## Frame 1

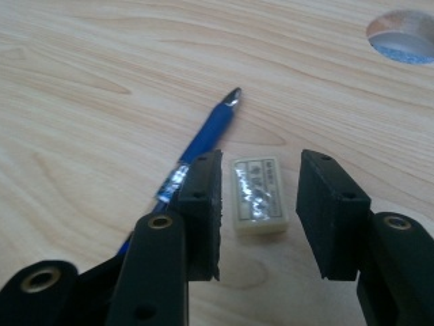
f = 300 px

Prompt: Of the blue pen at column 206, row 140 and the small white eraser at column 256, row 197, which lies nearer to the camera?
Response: small white eraser

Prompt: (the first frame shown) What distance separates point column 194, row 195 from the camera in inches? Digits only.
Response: 3.1

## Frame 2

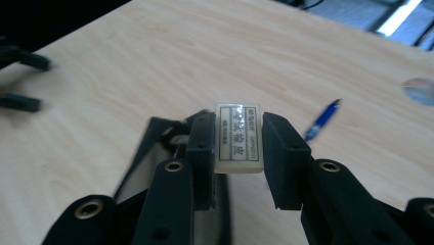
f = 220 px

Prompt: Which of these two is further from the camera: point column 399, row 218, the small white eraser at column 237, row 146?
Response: small white eraser at column 237, row 146

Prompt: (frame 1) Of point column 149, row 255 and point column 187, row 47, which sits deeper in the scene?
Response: point column 187, row 47

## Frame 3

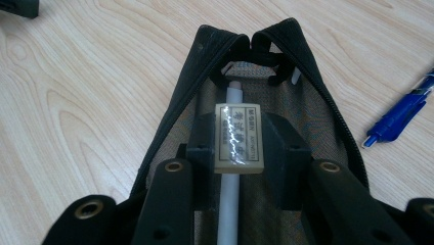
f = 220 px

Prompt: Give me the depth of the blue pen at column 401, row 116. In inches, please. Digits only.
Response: 6.2

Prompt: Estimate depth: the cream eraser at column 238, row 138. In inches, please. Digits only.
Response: 4.1

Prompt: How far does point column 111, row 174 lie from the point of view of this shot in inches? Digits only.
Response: 6.7

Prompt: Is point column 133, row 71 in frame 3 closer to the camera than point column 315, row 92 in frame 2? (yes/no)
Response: Yes.

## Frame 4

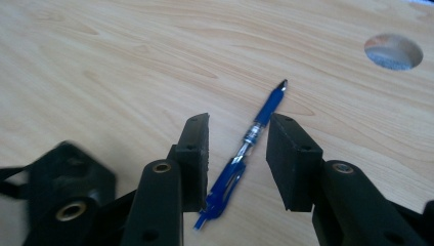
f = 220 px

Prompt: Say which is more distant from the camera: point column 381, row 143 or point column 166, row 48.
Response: point column 166, row 48

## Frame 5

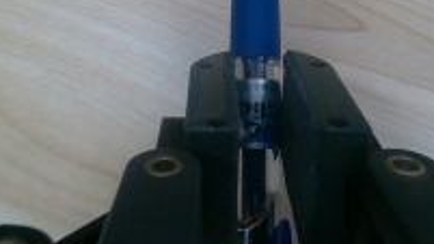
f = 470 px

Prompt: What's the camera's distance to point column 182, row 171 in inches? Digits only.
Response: 2.9

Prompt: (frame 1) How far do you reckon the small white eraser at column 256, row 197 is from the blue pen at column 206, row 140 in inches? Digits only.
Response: 1.6

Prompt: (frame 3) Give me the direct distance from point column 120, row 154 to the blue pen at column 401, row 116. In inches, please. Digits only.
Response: 8.3

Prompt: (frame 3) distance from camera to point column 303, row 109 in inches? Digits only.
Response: 6.6

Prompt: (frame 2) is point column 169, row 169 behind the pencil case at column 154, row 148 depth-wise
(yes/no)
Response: No.

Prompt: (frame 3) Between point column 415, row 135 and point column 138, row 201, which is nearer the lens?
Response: point column 138, row 201

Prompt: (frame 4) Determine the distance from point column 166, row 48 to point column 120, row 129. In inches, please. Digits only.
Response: 4.2

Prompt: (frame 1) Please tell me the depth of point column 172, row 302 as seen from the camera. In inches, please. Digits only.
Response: 2.0

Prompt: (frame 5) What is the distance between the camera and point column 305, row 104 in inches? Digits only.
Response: 3.3

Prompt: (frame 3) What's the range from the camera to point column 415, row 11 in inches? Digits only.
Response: 7.8

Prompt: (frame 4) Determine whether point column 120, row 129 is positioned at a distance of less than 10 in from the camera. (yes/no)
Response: Yes.

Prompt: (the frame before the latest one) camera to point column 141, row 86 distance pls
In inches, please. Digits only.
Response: 9.1

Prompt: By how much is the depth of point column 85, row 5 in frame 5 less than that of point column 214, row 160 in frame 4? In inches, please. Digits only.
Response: 1.2

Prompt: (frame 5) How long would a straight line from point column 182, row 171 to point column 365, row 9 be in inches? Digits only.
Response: 4.0

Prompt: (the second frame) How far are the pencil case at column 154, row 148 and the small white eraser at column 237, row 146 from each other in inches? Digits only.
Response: 4.3

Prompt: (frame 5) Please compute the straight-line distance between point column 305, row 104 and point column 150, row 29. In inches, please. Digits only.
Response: 3.1

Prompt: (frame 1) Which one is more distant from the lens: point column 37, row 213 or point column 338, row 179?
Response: point column 37, row 213

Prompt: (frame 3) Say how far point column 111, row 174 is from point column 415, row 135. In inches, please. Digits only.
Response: 9.0

